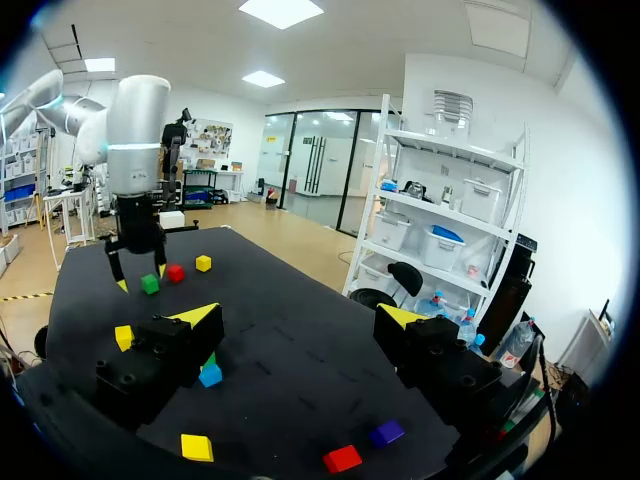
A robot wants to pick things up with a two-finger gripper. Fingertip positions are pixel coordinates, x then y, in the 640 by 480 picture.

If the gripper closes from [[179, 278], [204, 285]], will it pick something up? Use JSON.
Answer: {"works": false, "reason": "finger_hits_object"}

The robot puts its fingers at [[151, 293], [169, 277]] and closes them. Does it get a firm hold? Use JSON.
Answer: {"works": false, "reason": "finger_hits_object"}

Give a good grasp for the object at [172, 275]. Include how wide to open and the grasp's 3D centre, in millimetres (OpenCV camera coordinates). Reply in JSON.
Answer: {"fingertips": [[164, 277], [187, 275]], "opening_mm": 61, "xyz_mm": [-311, 107, 435]}

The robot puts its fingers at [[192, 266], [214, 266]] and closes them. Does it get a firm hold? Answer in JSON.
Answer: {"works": true}

